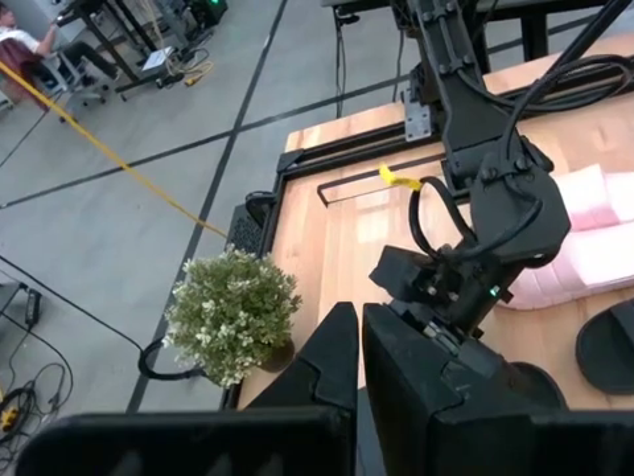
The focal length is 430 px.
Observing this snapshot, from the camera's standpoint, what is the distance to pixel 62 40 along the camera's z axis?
428.5 centimetres

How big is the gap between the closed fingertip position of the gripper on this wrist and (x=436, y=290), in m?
0.280

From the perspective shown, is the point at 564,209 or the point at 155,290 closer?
the point at 564,209

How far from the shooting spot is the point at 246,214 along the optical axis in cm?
100.6

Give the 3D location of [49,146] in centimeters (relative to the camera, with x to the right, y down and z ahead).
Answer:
(-282.2, -96.8, 448.6)

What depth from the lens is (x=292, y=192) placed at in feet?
3.074

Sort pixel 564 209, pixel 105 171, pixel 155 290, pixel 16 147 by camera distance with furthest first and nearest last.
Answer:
pixel 16 147
pixel 105 171
pixel 155 290
pixel 564 209

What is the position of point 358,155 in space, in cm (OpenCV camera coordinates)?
(8.8, -17.4, 90.6)

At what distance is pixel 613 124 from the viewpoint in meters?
0.698

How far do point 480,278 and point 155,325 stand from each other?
2.059 meters

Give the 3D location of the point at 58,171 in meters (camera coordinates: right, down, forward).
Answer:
(-2.400, -0.620, 3.954)

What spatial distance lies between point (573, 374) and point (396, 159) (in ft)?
1.660

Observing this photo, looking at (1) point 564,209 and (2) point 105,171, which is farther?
(2) point 105,171

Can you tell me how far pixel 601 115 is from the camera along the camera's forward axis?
2.368 ft

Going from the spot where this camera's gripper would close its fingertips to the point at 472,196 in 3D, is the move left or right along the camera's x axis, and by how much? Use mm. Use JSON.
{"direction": "right", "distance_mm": 113}

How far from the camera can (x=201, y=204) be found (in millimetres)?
2665

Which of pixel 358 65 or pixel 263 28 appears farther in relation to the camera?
pixel 263 28

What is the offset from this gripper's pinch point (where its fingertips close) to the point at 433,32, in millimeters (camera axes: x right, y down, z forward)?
(106, -225, 317)

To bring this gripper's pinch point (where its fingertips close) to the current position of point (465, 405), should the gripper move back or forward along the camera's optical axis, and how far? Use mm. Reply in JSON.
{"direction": "back", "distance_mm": 51}

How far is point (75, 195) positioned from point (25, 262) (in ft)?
2.193

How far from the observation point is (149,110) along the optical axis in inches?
159.16

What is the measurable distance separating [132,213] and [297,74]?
1.585 meters

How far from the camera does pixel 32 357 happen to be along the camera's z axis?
236.1 cm

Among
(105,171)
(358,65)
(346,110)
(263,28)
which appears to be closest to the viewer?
(346,110)

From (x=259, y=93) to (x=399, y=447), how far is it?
346.3 centimetres

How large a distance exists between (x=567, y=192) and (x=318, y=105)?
95.66 inches

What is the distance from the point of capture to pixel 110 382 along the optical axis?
2008 millimetres
